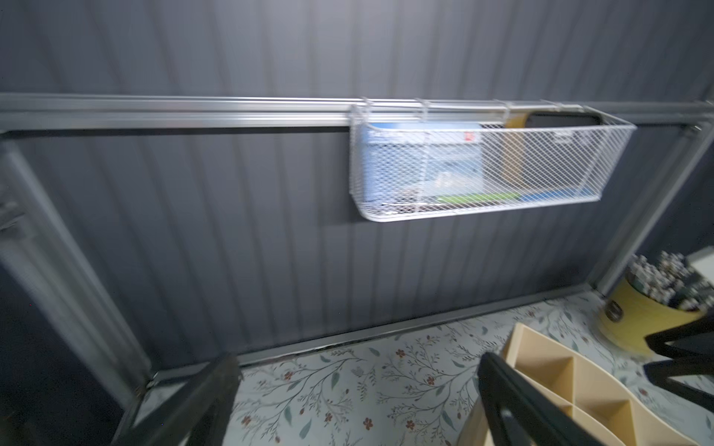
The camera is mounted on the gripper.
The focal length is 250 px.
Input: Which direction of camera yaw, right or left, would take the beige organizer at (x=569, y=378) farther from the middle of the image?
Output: left
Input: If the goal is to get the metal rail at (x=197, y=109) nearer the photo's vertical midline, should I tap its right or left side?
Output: left
